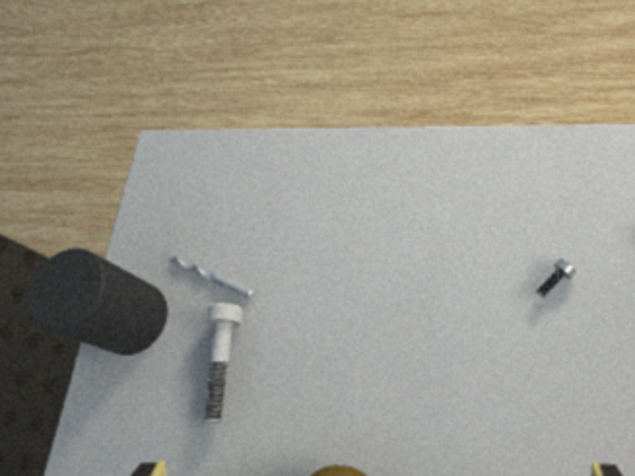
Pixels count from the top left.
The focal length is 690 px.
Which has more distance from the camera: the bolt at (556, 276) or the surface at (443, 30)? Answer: The surface at (443, 30) is farther.
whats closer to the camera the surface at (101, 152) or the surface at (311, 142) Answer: Going with the surface at (311, 142).
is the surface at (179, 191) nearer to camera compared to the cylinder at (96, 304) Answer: no
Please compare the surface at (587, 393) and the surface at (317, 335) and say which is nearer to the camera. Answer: It's the surface at (587, 393).
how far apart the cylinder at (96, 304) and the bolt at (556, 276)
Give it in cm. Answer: Straight line: 23.2 centimetres.
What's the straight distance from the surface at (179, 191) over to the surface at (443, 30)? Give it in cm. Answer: Straight line: 102.7 centimetres.
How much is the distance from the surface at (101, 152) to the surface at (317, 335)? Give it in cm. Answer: Around 122.9 centimetres.
